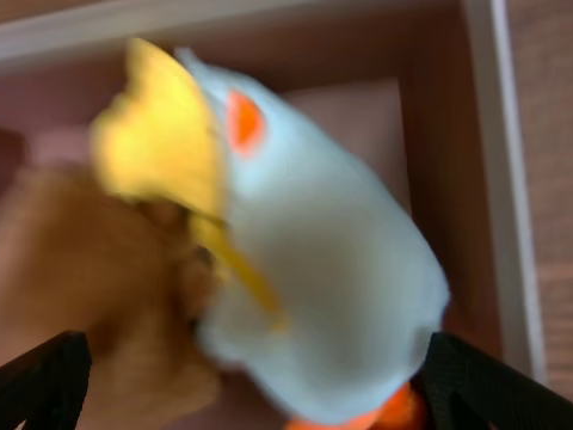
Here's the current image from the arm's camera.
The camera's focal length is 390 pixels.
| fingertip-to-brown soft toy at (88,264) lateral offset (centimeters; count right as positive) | -5.0 |
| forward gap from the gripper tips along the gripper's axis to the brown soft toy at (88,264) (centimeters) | 3.0 |
